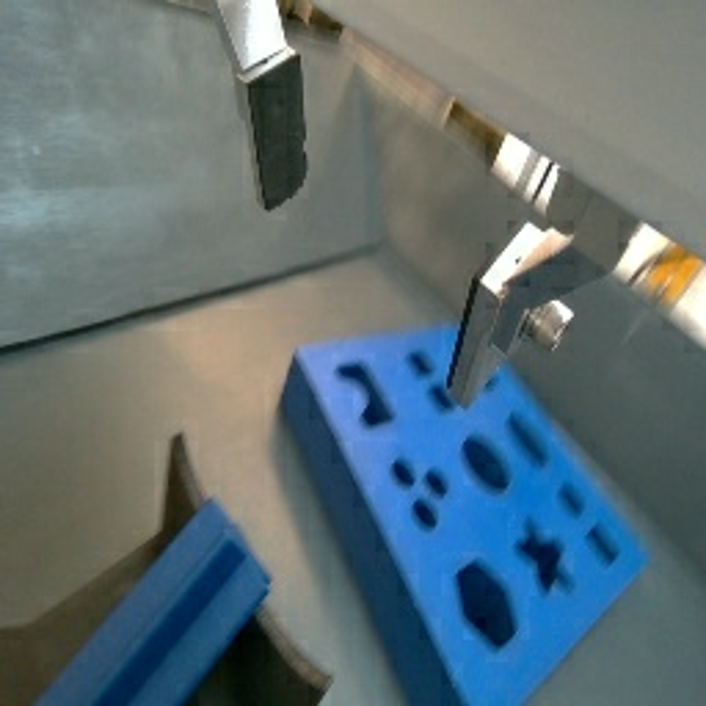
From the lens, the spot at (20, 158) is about 310mm away.
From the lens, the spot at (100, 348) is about 335mm away.
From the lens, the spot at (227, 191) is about 436mm away.
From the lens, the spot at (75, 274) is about 330mm away.
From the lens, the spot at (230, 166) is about 441mm away.
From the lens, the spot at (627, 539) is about 357mm away.
